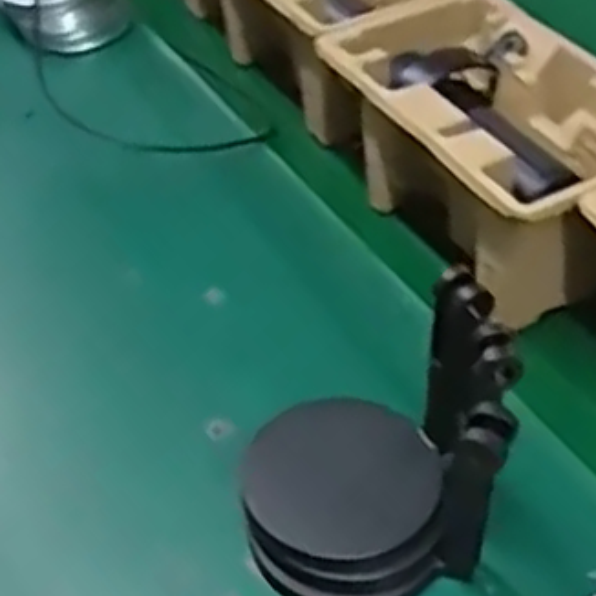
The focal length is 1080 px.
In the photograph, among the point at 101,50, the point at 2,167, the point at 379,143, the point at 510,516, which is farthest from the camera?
the point at 101,50

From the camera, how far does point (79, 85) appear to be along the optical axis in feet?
2.770

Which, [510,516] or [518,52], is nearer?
[510,516]

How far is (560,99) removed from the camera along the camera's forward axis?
68.6cm

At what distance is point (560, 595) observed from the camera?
20.83 inches

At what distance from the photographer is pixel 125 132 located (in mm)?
812

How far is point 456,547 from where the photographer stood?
0.529 m

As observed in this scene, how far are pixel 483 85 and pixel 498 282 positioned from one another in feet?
0.570

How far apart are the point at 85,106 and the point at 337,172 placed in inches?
7.89

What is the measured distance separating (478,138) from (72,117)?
1.081 feet

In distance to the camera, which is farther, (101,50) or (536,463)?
(101,50)

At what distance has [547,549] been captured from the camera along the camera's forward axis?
1.754ft

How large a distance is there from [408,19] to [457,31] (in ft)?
0.123

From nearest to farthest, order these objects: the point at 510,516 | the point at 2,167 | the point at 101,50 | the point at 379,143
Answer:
the point at 510,516 → the point at 379,143 → the point at 2,167 → the point at 101,50

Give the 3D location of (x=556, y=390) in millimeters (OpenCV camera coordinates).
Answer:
(161, 57, 675)

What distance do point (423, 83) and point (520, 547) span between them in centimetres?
29.5

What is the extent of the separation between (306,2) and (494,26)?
13.4cm

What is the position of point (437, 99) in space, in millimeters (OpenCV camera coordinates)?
(86, -123, 662)

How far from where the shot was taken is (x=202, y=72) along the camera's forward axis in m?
0.884

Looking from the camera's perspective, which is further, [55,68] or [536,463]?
[55,68]

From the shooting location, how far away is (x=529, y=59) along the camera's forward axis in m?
0.704

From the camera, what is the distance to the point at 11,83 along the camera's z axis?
2.745ft

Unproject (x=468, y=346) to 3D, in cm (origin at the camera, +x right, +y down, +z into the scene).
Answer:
(7.8, 2.2, 49.0)
